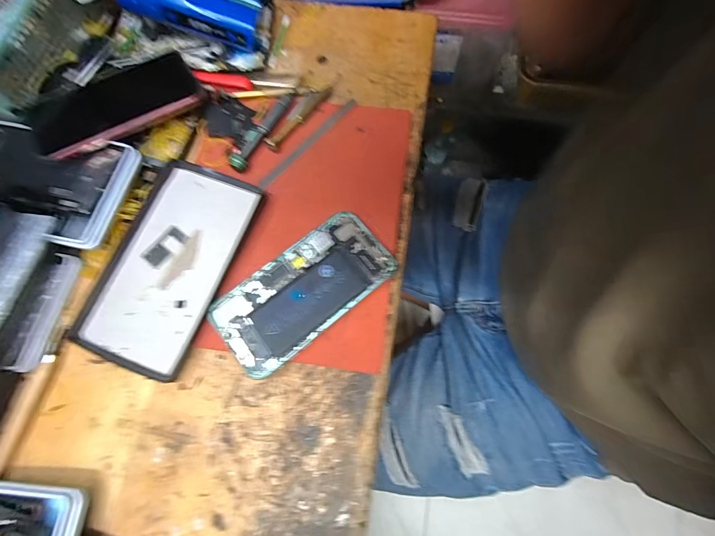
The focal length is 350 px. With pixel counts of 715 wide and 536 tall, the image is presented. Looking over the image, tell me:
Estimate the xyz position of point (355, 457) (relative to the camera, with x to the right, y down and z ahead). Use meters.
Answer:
(-0.001, 0.142, 0.263)

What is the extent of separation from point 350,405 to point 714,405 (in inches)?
9.19

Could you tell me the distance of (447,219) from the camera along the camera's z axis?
0.498 metres

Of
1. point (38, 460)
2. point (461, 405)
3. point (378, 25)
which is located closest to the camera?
point (38, 460)

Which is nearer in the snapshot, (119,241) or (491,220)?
(119,241)

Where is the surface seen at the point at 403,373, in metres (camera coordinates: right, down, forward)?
(0.064, 0.149, 0.493)

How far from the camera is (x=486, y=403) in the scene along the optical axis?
0.426 metres

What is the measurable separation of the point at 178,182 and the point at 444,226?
1.107 feet

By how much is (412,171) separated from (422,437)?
32.2 cm

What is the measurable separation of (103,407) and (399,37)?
0.453 m

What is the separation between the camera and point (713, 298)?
200 mm

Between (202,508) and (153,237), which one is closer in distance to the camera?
(202,508)

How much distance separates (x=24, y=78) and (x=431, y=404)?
1.834 ft

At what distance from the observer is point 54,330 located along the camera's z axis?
29.2cm

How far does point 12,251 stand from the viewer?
0.262 m

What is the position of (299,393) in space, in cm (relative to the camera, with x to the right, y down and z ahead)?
(-4.6, 10.0, 27.8)

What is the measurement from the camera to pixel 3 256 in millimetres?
259

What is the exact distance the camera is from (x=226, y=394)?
0.279m

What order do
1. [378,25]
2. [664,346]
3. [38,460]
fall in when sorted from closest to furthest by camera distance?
[664,346] < [38,460] < [378,25]

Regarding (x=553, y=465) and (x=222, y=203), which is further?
(x=553, y=465)

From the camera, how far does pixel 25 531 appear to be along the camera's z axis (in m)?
0.220

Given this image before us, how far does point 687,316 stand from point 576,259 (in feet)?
0.267

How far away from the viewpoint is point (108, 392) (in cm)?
28.1
